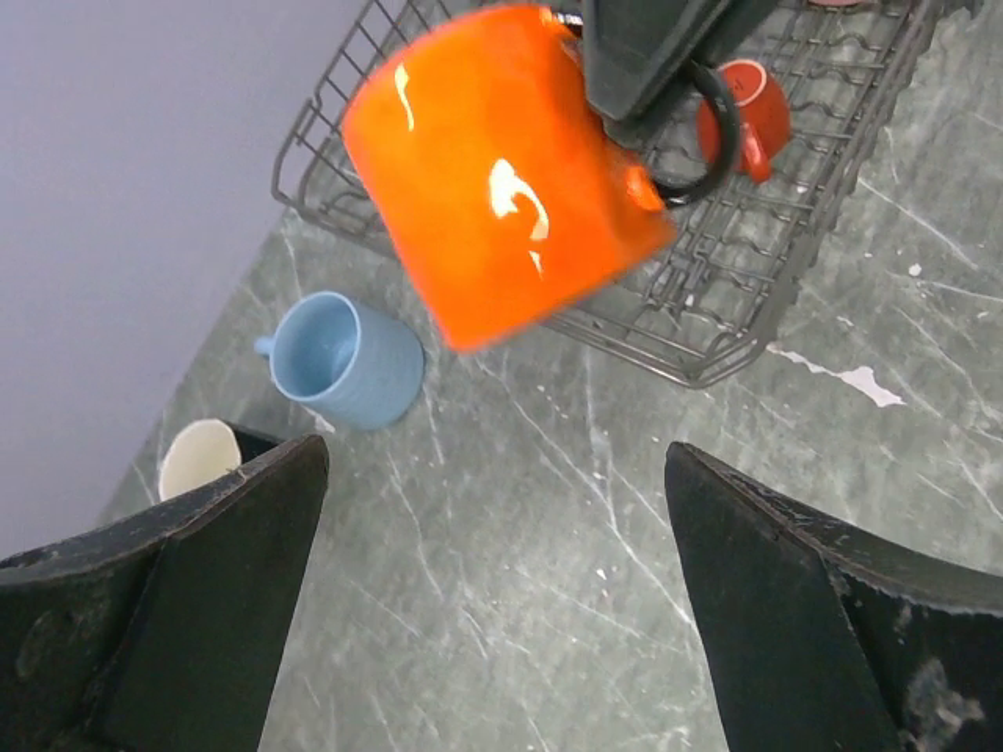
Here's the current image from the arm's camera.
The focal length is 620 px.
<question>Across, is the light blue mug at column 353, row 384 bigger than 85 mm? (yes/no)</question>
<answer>Yes.</answer>
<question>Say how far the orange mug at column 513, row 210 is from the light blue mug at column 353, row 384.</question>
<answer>The segment joining the orange mug at column 513, row 210 and the light blue mug at column 353, row 384 has a length of 323 mm.</answer>
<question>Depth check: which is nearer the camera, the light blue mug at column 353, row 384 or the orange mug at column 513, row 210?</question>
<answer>In the depth comparison of the light blue mug at column 353, row 384 and the orange mug at column 513, row 210, the closer one is the orange mug.</answer>
